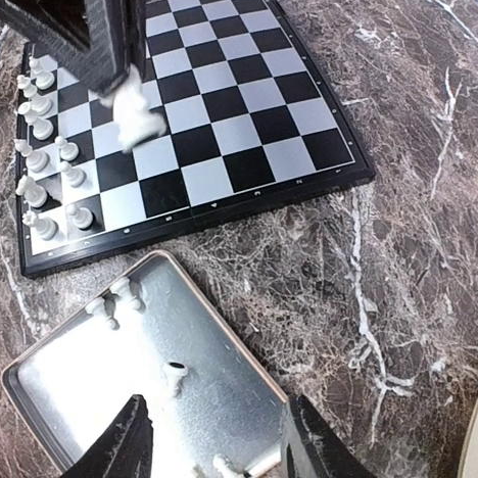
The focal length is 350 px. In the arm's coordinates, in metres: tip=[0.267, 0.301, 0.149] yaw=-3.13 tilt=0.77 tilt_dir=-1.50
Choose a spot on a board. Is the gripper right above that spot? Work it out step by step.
Board: at (259, 138)
Spot straight below the gripper: (229, 374)
Gap right in the image ≈ 0.025 m
Gap up in the image ≈ 0.170 m
Image right, in the arm's axes = (cos(yaw), sin(yaw)) = (cos(-3.13), sin(-3.13)) = (-1.000, -0.012)
Image up, in the arm's axes = (-sin(yaw), cos(yaw)) = (0.012, -1.000)
Move = gap right × image right + gap up × image up = 0.025 × (-1.000, -0.012) + 0.170 × (0.012, -1.000) = (-0.023, -0.170) m
New position = tip + move = (0.267, 0.301) + (-0.023, -0.170) = (0.244, 0.131) m
Distance to move = √((-0.023)² + (-0.170)²) = 0.172 m
Lined up (within 0.02 m)? 0.172 ≥ 0.02, so no
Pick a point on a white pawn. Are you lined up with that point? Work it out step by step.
White pawn: at (44, 227)
Spot straight below the gripper: (229, 374)
Gap right in the image ≈ -0.137 m
Gap up in the image ≈ 0.101 m
Image right, in the arm's axes = (cos(yaw), sin(yaw)) = (cos(-3.13), sin(-3.13)) = (-1.000, -0.012)
Image up, in the arm's axes = (-sin(yaw), cos(yaw)) = (0.012, -1.000)
Move = gap right × image right + gap up × image up = -0.137 × (-1.000, -0.012) + 0.101 × (0.012, -1.000) = (0.138, -0.099) m
New position = tip + move = (0.267, 0.301) + (0.138, -0.099) = (0.405, 0.202) m
Distance to move = √(0.138² + (-0.099)²) = 0.170 m
Lined up (within 0.02 m)? 0.170 ≥ 0.02, so no
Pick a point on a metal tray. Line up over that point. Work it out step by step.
Metal tray: at (72, 383)
Spot straight below the gripper: (229, 374)
Gap right in the image ≈ -0.116 m
Gap up in the image ≈ -0.014 m
Image right, in the arm's axes = (cos(yaw), sin(yaw)) = (cos(-3.13), sin(-3.13)) = (-1.000, -0.012)
Image up, in the arm's axes = (-sin(yaw), cos(yaw)) = (0.012, -1.000)
Move = gap right × image right + gap up × image up = -0.116 × (-1.000, -0.012) + (-0.014) × (0.012, -1.000) = (0.116, 0.015) m
New position = tip + move = (0.267, 0.301) + (0.116, 0.015) = (0.383, 0.316) m
Distance to move = √(0.116² + 0.015²) = 0.117 m
Already lined up (within 0.02 m)? 0.117 ≥ 0.02, so no
